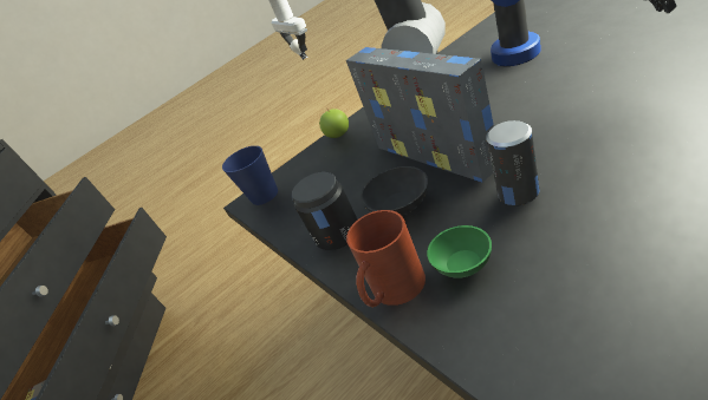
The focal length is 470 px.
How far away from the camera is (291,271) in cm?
178.5

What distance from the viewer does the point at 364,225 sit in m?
0.68

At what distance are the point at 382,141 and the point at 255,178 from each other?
27.1 cm

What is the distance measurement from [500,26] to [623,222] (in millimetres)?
616

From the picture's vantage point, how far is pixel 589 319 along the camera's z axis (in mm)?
548

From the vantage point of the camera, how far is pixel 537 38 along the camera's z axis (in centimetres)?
108.8

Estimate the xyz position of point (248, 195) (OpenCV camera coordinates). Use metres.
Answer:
(-0.218, -0.009, 0.998)

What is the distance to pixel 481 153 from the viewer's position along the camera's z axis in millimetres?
787

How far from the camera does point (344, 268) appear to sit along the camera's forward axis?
30.31 inches

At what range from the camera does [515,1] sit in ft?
3.33

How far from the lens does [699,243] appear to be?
0.57 meters

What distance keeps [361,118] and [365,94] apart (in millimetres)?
233

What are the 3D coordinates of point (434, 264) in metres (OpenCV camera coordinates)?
(0.114, 0.092, 0.658)

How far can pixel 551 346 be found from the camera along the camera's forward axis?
1.767ft

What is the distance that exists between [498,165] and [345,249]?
0.944ft

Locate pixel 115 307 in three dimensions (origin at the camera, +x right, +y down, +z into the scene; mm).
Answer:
(-646, 294, 1305)
